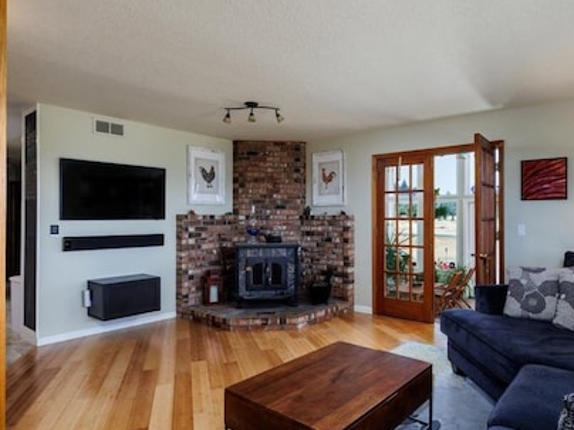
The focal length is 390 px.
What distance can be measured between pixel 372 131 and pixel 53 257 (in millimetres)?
3768

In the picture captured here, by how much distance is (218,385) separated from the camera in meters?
2.99

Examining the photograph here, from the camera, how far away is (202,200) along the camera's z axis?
534 cm

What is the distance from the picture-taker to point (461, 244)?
593cm

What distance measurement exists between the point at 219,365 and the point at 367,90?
265 centimetres

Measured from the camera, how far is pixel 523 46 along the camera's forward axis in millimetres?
2349

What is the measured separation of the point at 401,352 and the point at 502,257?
4.66 ft

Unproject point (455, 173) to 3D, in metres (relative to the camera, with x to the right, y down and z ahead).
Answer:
(2.71, -0.66, 6.01)

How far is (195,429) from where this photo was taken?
2.38 meters

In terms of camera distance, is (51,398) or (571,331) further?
(51,398)

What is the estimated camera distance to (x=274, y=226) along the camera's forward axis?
221 inches

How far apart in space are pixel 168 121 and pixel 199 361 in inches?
105

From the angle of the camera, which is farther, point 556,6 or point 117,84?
point 117,84

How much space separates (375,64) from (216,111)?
1927 millimetres

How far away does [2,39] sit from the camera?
1.76 metres

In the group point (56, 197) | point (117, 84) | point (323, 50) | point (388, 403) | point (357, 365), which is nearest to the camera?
point (388, 403)

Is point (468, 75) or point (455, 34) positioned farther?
point (468, 75)

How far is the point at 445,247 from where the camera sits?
19.7ft

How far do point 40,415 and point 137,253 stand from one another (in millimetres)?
2328

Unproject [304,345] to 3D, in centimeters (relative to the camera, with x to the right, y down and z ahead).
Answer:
(19, 127, 382)

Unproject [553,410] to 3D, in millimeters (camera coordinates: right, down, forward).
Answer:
(1053, 776, 1424)

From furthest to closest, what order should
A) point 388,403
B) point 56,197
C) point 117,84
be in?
1. point 56,197
2. point 117,84
3. point 388,403

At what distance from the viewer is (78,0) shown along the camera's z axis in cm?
216
